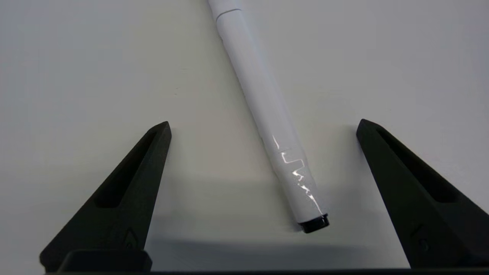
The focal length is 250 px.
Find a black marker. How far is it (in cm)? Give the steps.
Position in the image: (267, 110)
Endpoints: (253, 119), (286, 105)
Apparent size = √((286 - 253)² + (119 - 105)²) = 36 px
True size ≈ 1.9 cm
Depth = focal length · true size / apparent size = 250 · 1.9 / 36 = 13.2 cm
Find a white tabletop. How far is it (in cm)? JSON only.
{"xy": [76, 76], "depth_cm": 14.5}
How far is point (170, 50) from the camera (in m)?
0.151
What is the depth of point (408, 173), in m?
0.083
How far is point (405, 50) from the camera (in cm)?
15.3
